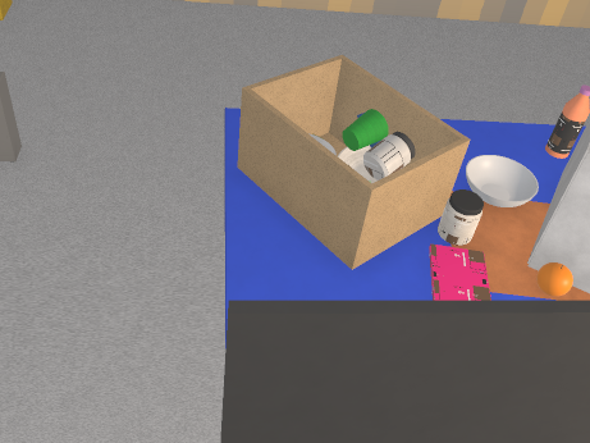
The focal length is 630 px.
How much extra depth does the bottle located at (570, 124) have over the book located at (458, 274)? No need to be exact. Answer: 0.3 m
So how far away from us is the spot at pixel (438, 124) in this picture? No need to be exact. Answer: 1.4 m
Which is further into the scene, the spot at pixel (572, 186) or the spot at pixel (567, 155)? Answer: the spot at pixel (567, 155)
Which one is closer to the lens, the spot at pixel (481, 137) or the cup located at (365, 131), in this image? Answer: the cup located at (365, 131)
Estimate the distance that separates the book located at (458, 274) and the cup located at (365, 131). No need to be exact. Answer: 0.4 m
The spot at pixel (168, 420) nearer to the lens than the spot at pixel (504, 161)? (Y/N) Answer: N
